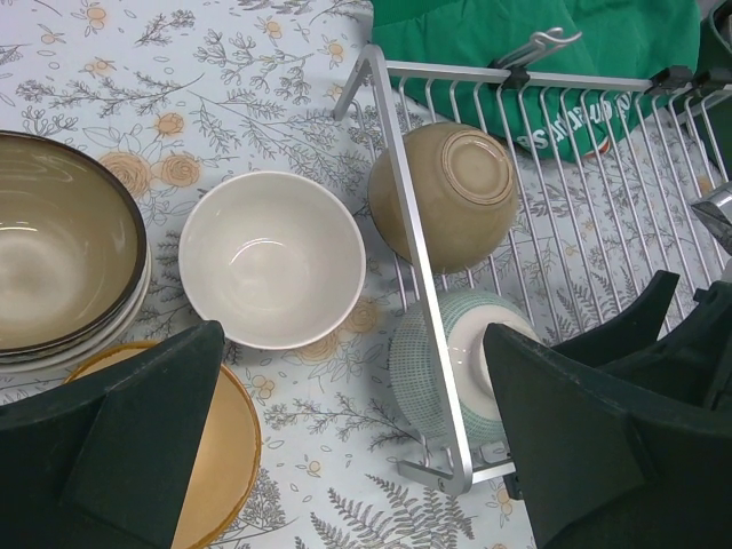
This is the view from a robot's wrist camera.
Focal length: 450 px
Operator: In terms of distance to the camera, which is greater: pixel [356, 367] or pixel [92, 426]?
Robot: pixel [356, 367]
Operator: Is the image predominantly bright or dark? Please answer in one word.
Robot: Bright
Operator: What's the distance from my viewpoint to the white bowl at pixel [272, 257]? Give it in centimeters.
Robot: 33.1
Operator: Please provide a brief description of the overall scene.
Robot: Several bowls and other dishes are arranged on a surface covered with a floral-patterned cloth, and two bowls rest upside down in a metal wire rack on the right. A green fabric item with white lettering lies behind the rack. Dark gripper fingers extend into the lower part of the view.
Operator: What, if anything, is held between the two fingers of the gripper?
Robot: Nothing is held between the gripper's two fingers.
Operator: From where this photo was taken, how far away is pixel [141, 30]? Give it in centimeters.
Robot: 35.5
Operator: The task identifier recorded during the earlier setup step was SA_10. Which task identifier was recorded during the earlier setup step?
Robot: The recorded task identifier was SA_10.
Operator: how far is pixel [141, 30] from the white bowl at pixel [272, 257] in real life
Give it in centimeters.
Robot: 21.6
